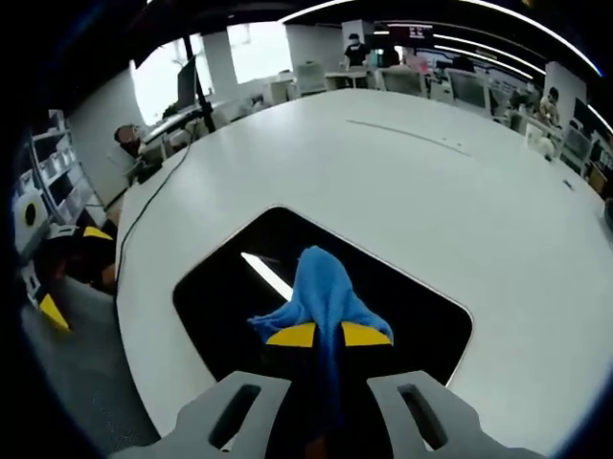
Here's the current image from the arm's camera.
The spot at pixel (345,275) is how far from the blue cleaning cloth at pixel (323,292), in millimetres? Close to 19 millimetres.
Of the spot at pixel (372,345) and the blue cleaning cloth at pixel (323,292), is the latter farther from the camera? Yes
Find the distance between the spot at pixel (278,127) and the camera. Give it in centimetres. The spot at pixel (278,127) sits about 45.8 centimetres away.
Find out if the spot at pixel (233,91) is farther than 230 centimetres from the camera Yes
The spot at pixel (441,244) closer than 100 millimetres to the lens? No
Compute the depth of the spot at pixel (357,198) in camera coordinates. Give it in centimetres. It's 22.1 centimetres away.
